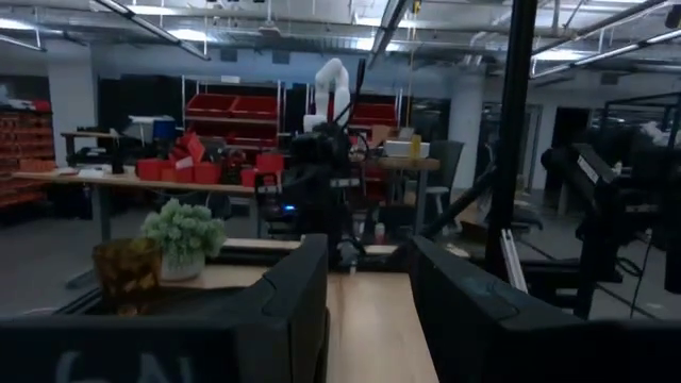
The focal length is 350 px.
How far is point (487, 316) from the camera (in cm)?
6.2
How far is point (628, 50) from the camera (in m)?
4.158
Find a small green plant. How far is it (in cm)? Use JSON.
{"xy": [183, 229], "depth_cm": 61.7}
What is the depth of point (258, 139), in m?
4.752
